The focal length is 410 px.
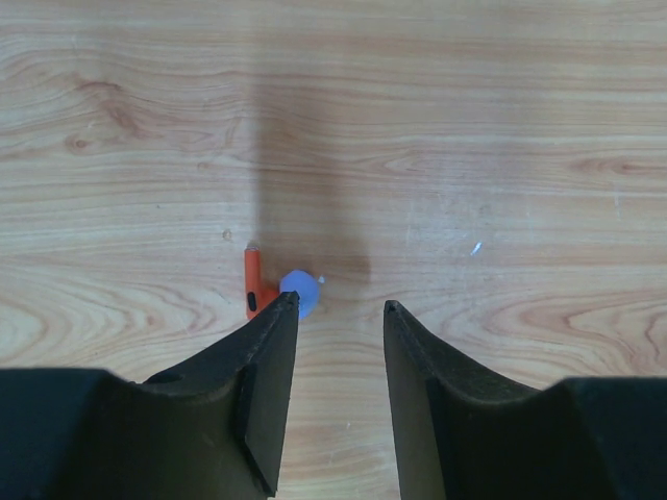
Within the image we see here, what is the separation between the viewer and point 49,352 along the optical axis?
175 mm

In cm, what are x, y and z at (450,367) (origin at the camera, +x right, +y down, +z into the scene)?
(2.3, 2.3, 8.4)

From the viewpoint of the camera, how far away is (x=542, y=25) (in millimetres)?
137

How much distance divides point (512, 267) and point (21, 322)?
0.680ft

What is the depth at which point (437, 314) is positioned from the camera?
176 millimetres

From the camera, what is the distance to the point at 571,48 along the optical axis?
0.458ft

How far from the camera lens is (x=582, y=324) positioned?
18.1cm

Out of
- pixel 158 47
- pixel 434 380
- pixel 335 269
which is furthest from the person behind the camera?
pixel 335 269

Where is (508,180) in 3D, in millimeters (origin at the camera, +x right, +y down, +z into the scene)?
(65, -28, 156)

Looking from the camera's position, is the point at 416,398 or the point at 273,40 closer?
the point at 416,398

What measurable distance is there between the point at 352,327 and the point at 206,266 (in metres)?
0.066

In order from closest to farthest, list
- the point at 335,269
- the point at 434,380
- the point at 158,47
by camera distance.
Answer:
the point at 434,380
the point at 158,47
the point at 335,269

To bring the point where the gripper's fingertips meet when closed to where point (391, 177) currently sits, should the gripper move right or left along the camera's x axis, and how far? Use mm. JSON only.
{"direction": "right", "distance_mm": 20}

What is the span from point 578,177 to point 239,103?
131mm

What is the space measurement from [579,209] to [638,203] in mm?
24

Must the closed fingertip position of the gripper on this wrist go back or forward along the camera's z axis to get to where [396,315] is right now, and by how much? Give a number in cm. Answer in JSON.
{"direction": "back", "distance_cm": 2.9}

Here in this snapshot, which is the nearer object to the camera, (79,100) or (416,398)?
(416,398)

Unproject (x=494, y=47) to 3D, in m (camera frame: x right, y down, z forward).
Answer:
(0.053, -0.071, 0.138)

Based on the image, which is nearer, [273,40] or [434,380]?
[434,380]

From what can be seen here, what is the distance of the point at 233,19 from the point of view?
132 mm

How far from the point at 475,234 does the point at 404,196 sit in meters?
0.034

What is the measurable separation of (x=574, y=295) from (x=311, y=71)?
0.143 meters

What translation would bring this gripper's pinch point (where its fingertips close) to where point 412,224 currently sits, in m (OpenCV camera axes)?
(0.029, -0.030, 0.011)

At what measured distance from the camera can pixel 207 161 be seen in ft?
0.487

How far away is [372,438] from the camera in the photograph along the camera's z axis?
0.656 feet

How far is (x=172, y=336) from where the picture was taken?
17.5 centimetres

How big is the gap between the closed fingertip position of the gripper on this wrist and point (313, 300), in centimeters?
2.1
